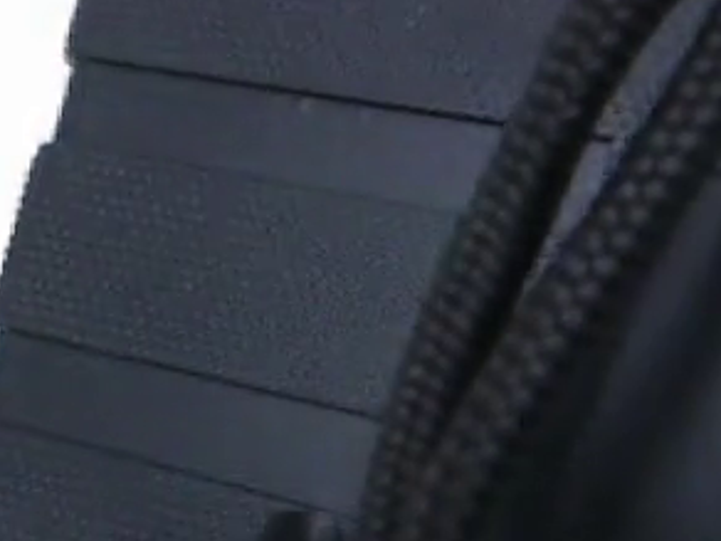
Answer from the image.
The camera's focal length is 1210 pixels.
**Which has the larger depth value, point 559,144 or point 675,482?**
point 675,482

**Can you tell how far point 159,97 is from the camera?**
0.168 meters

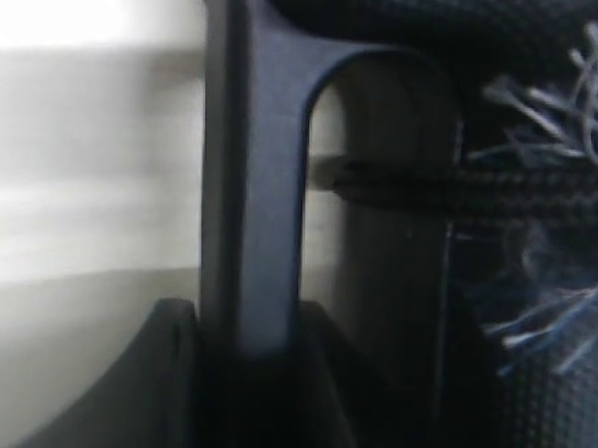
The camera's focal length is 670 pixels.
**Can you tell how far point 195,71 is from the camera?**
0.145 meters

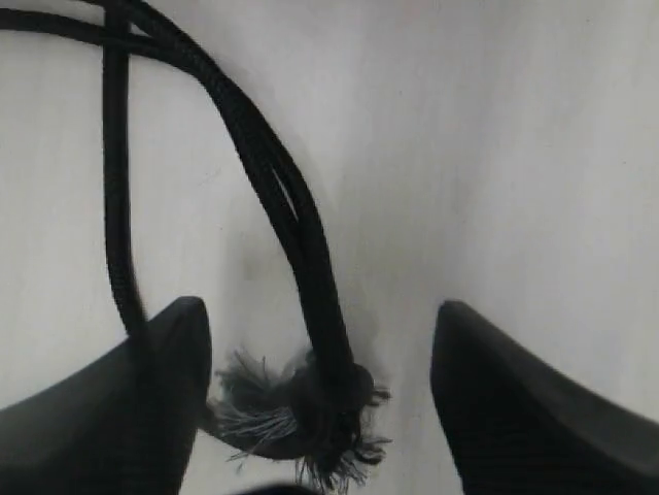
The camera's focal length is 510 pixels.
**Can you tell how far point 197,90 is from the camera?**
0.176 meters

